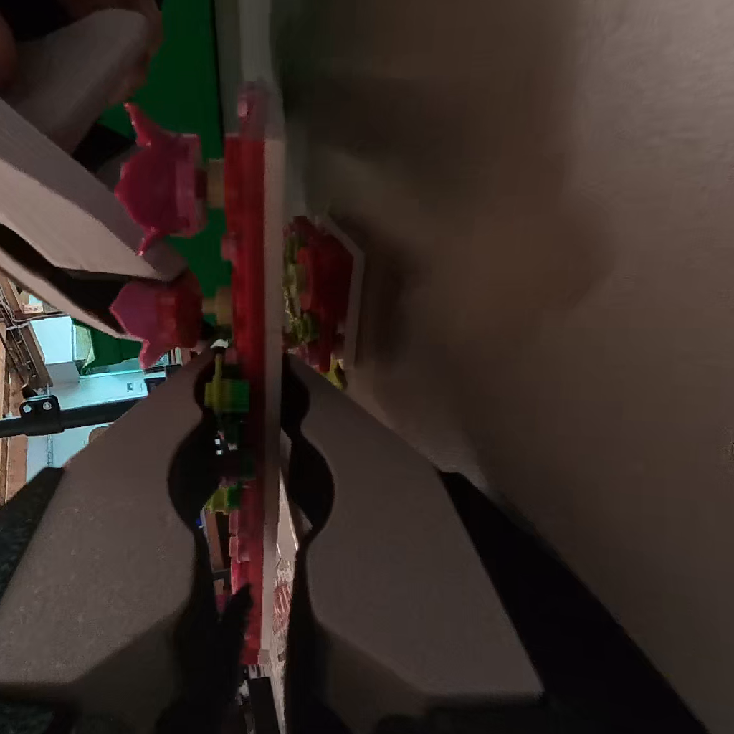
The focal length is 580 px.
Work out how far the spot at pixel column 603, row 151 is from the camera's viewpoint. Give it in metres. Round it. 0.07 m
How far does the spot at pixel column 302, row 226 sit from the spot at pixel column 237, row 84 in metres? Round it. 0.16 m
I'm trying to tell which is farther from the camera, the spot at pixel column 237, row 84 or the spot at pixel column 419, row 310. The spot at pixel column 237, row 84
Does the camera see the spot at pixel column 183, row 3 at a greater distance than the spot at pixel column 157, row 526? Yes
How far would I have to move to get from the spot at pixel column 183, row 3 to the spot at pixel column 603, row 151 in a straight line in metres? Round it. 0.31 m
How far do you reckon the spot at pixel column 124, row 518 is from the spot at pixel column 419, row 310 in metres? Round it. 0.07 m
Depth ordering question: the spot at pixel column 124, row 518 in front of the spot at pixel column 302, row 226 relative to the camera? Yes
